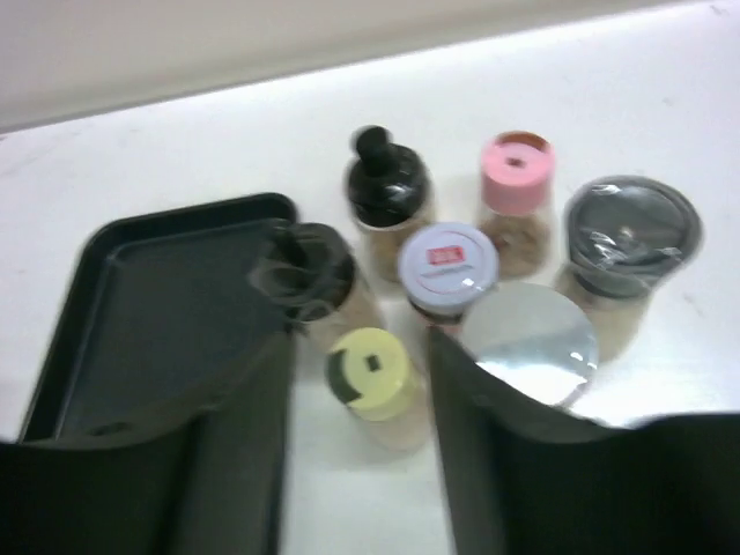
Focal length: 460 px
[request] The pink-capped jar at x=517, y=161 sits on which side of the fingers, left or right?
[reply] right
